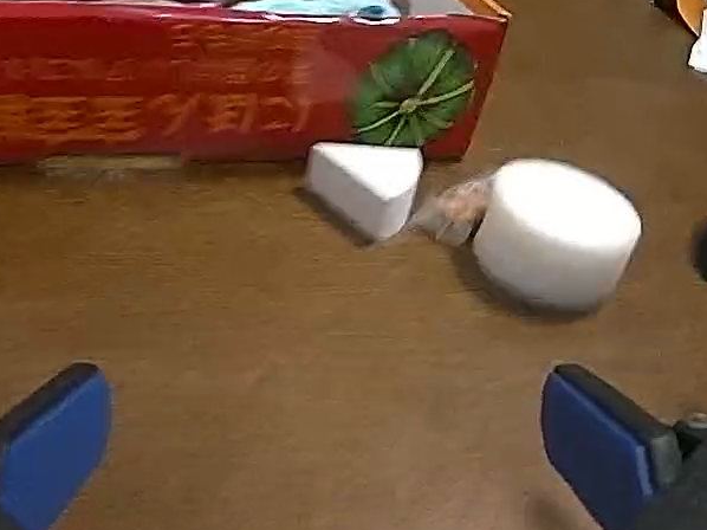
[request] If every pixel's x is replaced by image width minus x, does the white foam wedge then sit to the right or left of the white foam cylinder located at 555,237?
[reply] right
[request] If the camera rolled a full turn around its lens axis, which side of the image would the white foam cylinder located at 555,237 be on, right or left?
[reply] right
